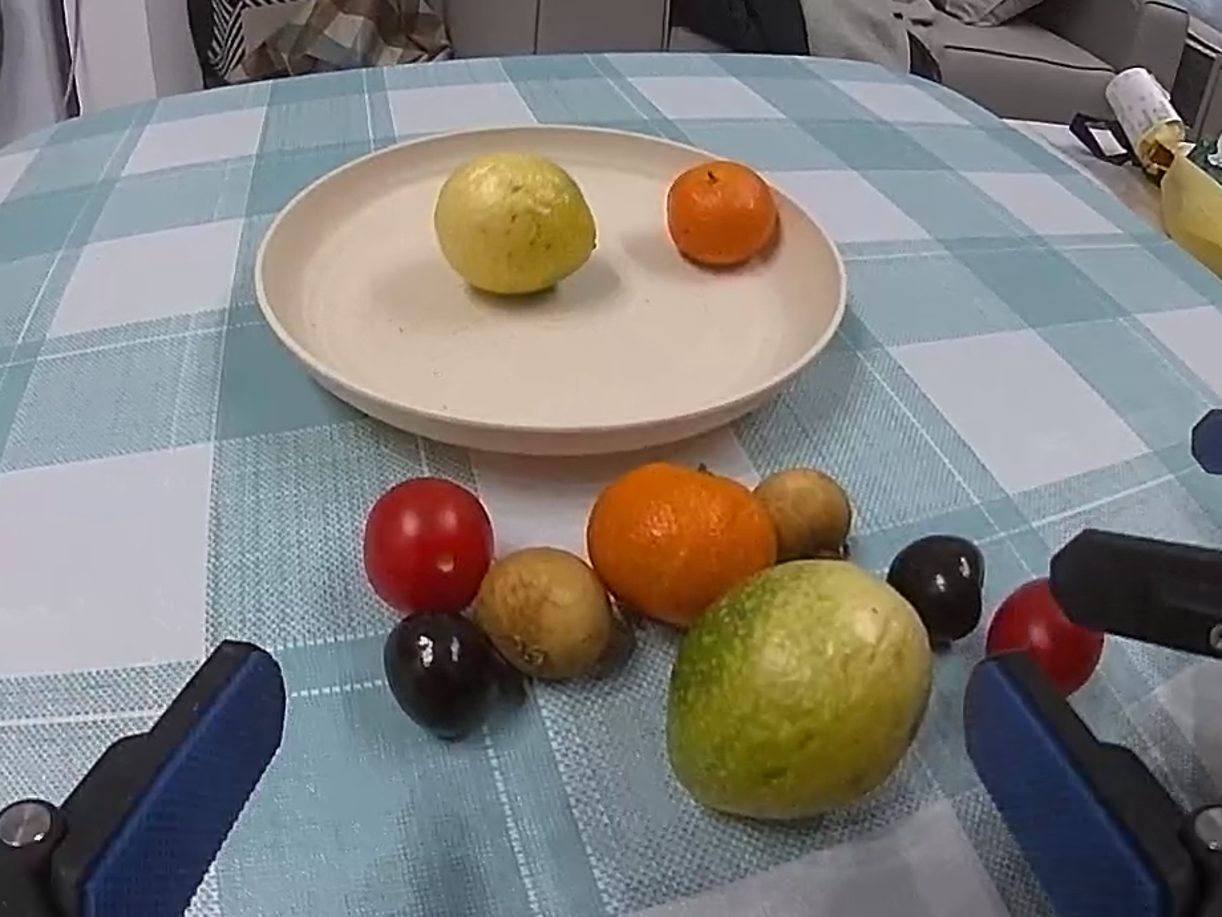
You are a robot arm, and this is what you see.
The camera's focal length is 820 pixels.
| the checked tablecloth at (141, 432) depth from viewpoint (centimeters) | 21.7 |
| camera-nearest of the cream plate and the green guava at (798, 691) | green guava |
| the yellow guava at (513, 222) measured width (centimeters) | 4.8 |
